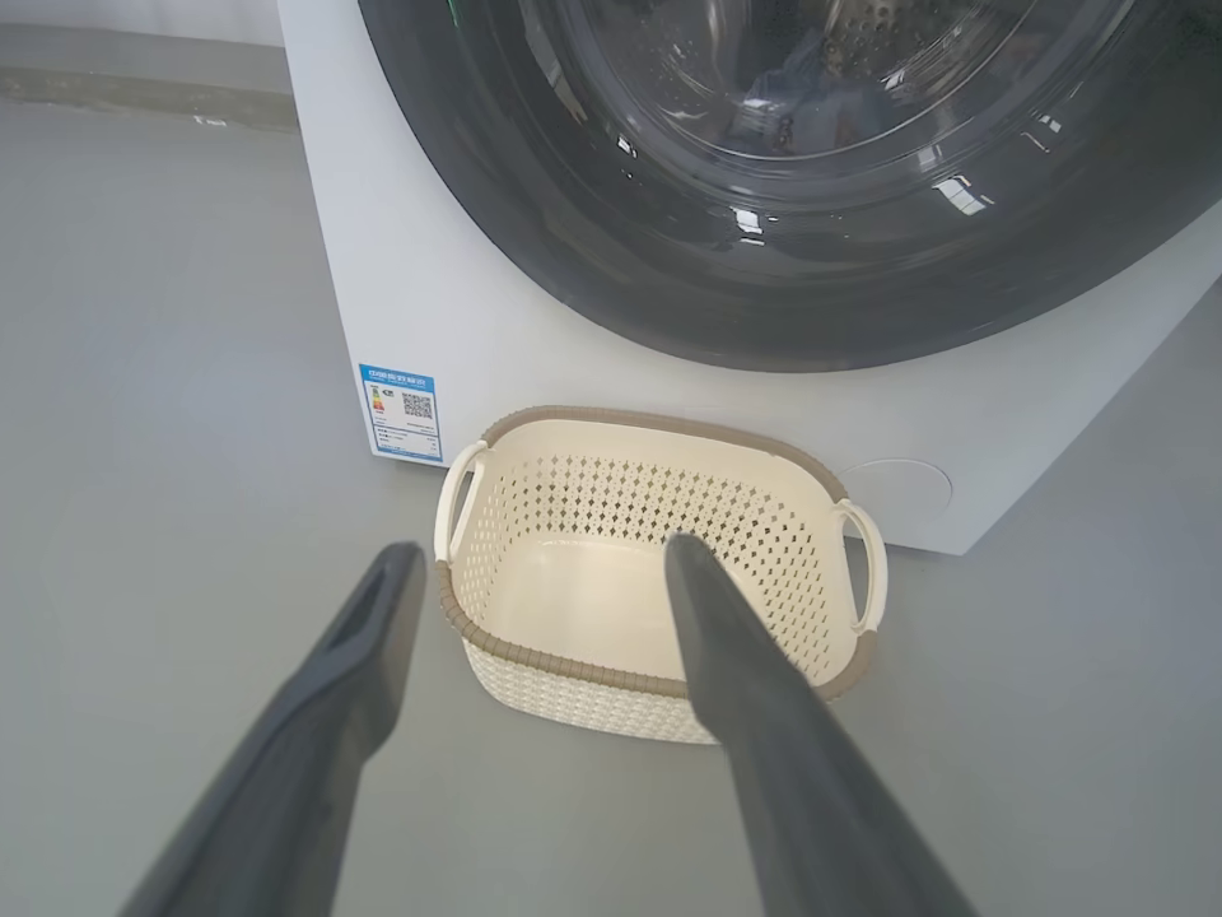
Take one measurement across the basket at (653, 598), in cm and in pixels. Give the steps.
Physical span ~ 23.3 cm
Endpoints: (631, 735), (683, 420)
Span in the image = sqrt((683 - 631)**2 + (735 - 420)**2) = 319 px
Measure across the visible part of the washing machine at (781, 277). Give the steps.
Physical span ~ 56.9 cm
Endpoints: (332, 277), (1216, 277)
Span in the image = 1216 - 332 = 884 px
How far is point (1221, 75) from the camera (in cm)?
25.4
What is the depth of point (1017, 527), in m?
0.62
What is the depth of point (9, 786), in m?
0.39
